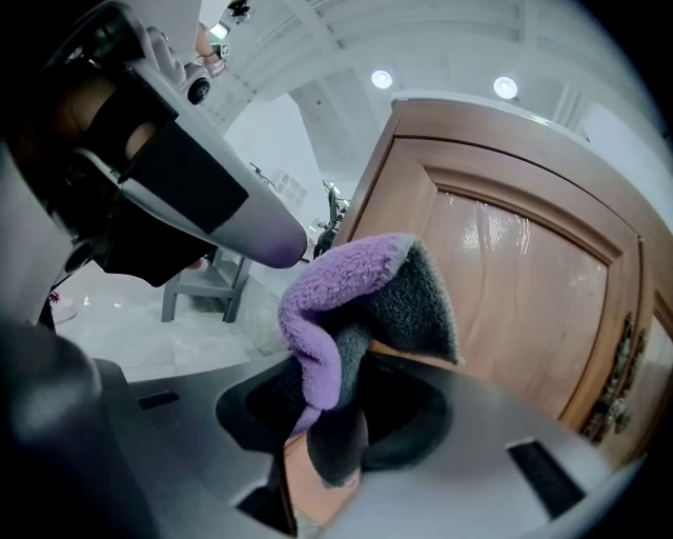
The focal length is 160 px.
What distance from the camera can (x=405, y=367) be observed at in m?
0.063

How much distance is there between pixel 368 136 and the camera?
414.4cm

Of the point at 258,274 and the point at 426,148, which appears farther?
the point at 258,274

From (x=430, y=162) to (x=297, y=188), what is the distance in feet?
14.397

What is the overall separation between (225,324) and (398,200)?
989 mm

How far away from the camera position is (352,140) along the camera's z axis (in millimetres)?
4500

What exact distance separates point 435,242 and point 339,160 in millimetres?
6501

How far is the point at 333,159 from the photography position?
5.014 m

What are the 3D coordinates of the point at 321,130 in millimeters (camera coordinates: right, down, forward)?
(-460, -4521, 4007)

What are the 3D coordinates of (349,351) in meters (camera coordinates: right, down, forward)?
(0.007, 0.042, 0.081)

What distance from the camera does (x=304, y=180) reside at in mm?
3905

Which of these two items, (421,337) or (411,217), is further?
(411,217)

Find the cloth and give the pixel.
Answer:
(352,306)

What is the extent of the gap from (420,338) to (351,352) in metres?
0.037

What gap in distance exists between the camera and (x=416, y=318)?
7.1 cm

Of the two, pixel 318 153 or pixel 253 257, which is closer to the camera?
pixel 253 257

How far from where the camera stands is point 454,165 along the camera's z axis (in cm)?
9.3

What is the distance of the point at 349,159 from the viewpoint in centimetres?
522.3
